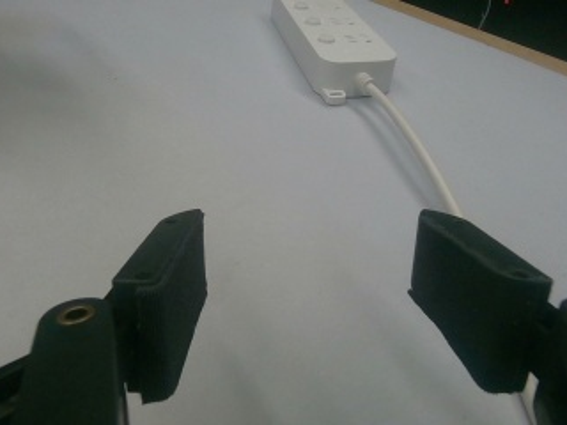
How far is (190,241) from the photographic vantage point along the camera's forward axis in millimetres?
86

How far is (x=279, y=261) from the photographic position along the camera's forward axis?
0.20m

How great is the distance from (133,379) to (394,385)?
11.9 centimetres

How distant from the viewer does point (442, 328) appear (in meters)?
0.09

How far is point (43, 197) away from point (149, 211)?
6.2cm

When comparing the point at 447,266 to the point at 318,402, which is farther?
the point at 318,402

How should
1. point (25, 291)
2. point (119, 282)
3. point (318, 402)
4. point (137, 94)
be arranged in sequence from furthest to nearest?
point (137, 94), point (25, 291), point (318, 402), point (119, 282)

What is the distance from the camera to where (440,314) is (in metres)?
0.09

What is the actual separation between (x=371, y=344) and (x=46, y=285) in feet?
0.49

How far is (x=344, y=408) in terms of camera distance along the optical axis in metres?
0.15

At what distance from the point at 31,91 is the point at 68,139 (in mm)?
81

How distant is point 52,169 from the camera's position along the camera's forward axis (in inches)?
9.08

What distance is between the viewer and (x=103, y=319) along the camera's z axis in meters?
0.06

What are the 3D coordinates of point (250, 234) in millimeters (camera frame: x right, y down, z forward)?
(-18, 12, 207)

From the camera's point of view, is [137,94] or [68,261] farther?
[137,94]

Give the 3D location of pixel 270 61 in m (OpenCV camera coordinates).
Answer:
(-0.013, -0.144, 0.364)

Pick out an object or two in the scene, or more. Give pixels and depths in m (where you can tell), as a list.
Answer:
- cord (419, 146)
- power strip (335, 39): 0.330 m

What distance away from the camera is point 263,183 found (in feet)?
0.78
